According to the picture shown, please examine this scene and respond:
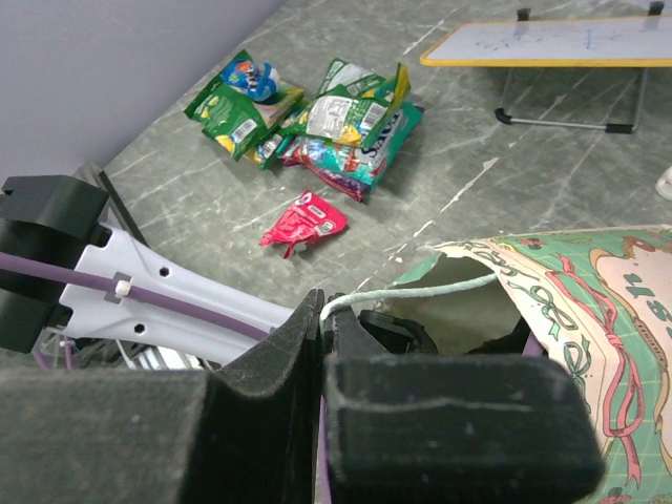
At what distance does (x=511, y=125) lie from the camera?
0.516 metres

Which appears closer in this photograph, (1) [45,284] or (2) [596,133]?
(1) [45,284]

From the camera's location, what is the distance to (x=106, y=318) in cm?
22.1

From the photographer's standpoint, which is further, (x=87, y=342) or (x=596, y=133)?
(x=87, y=342)

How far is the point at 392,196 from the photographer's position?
53.2 cm

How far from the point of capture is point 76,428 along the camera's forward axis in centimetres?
3.2

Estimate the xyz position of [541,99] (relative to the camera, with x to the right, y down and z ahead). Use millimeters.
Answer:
(249, -189, 517)

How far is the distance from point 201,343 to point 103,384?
0.228 m

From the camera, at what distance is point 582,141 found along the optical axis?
481mm

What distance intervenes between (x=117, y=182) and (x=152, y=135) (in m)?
0.101

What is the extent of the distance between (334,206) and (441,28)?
1.038ft

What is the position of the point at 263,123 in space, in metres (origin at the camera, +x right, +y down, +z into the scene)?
(-0.111, -0.173, 0.567)

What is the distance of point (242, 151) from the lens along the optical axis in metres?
0.571

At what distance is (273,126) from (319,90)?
0.265 feet

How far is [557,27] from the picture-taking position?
48.9 cm

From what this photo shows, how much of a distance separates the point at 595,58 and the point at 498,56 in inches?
3.36

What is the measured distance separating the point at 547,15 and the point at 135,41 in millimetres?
623

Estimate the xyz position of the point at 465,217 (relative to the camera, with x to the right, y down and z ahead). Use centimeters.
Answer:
(14.5, -3.7, 49.2)

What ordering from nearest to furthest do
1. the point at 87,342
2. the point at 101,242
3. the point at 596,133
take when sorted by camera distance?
the point at 101,242 < the point at 596,133 < the point at 87,342

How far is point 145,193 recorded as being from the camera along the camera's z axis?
2.213 ft

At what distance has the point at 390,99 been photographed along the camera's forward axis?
48.7cm

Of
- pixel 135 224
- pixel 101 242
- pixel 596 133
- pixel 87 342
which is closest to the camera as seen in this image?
pixel 101 242

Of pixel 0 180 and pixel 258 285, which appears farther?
pixel 0 180
